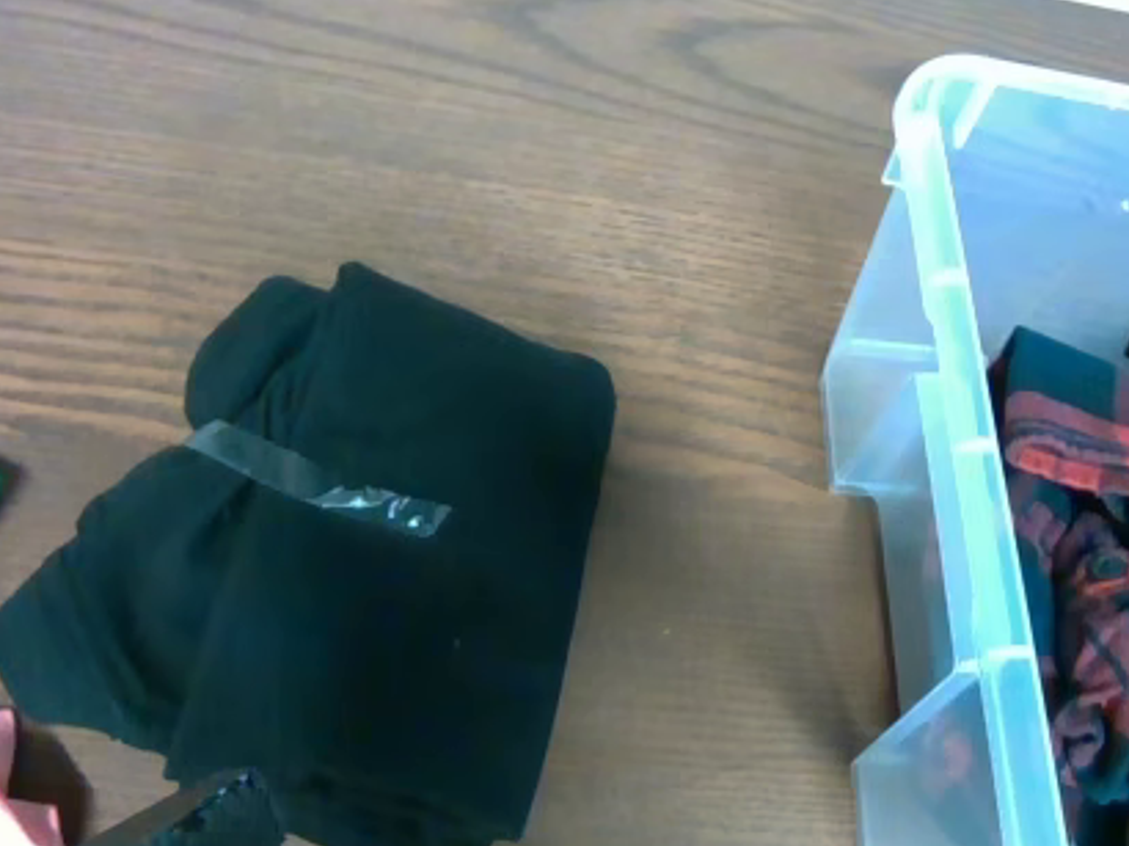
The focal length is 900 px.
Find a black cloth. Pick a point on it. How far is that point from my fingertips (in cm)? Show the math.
Where the fingertips would meet: pixel (678, 809), depth ≈ 9.5 cm
Black cloth: pixel (315, 646), depth ≈ 24.4 cm
Ahead = object depth - fingertip depth = 24.4 - 9.5 = 14.9 cm
Right of the fingertips ≈ -10.1 cm
Down from the fingertips ≈ 0.8 cm
Distance = √(ahead² + right² + down²) = √(14.9² + (-10.1)² + 0.8²) = 18.0 cm
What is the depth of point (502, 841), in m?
0.278
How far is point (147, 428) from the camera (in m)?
0.313
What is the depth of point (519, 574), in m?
0.275
